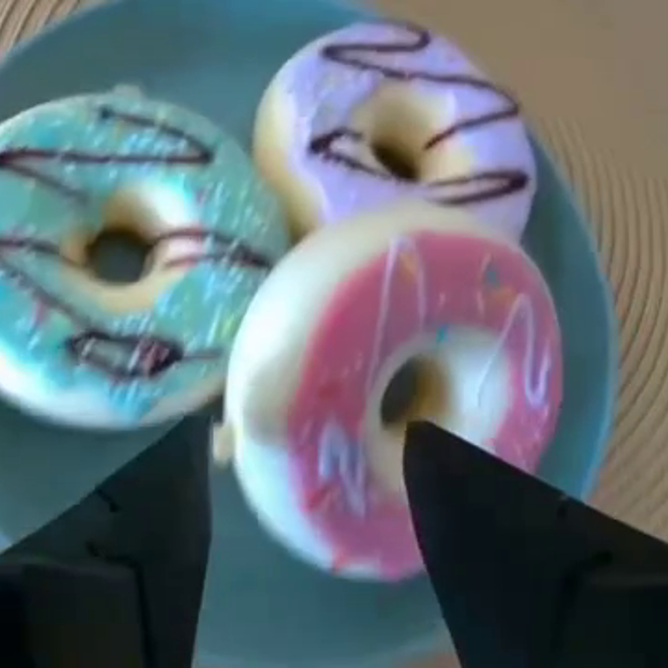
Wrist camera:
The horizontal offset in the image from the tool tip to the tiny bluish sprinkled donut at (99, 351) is 4.4 centimetres to the left.
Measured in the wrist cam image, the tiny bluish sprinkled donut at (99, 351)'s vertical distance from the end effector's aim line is 1.0 centimetres up.
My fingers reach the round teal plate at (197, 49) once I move 3.0 centimetres to the left, 7.6 centimetres up and 10.0 centimetres forward.
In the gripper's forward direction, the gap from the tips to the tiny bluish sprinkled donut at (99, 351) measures 2.1 centimetres.
